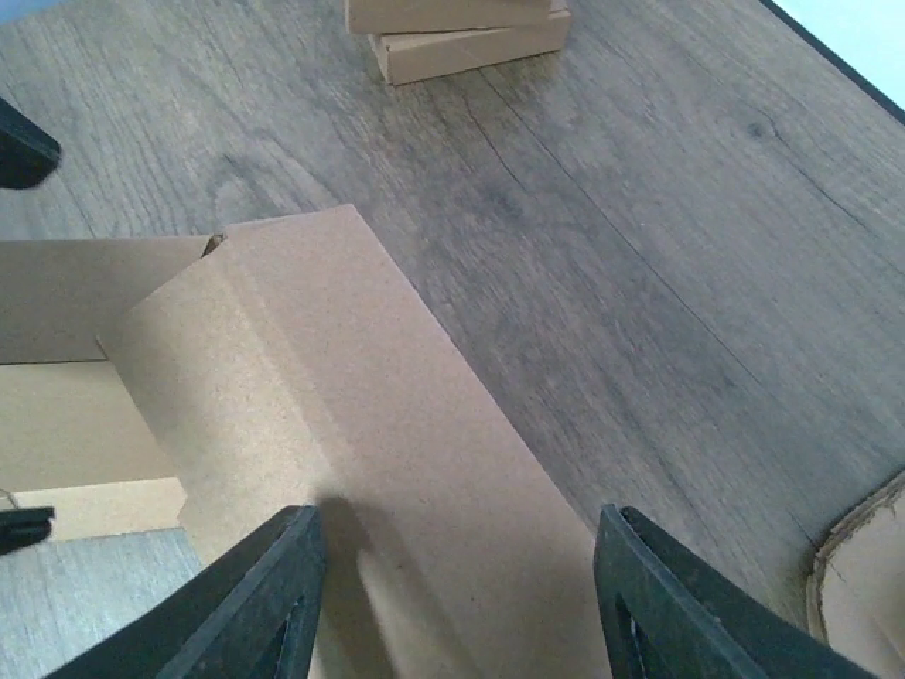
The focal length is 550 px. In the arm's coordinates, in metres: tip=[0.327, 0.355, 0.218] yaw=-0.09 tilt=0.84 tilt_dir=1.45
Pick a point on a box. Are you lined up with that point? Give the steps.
Box: pixel (410, 57)
Spot straight below the gripper: (459, 538)
Error right in the image: about -0.028 m
Error up in the image: about 0.320 m
Image right, in the arm's axes = (cos(yaw), sin(yaw)) = (cos(-0.09), sin(-0.09)) = (0.996, -0.090)
Image up, in the arm's axes = (-sin(yaw), cos(yaw)) = (0.090, 0.996)
Move = error right * image right + error up * image up = -0.028 * (0.996, -0.090) + 0.320 * (0.090, 0.996) = (0.001, 0.321) m
New position = tip + move = (0.327, 0.355) + (0.001, 0.321) = (0.328, 0.676) m
Distance to move = sqrt(0.001^2 + 0.321^2) = 0.321 m
Lined up (within 0.02 m)? 0.321 >= 0.02, so no
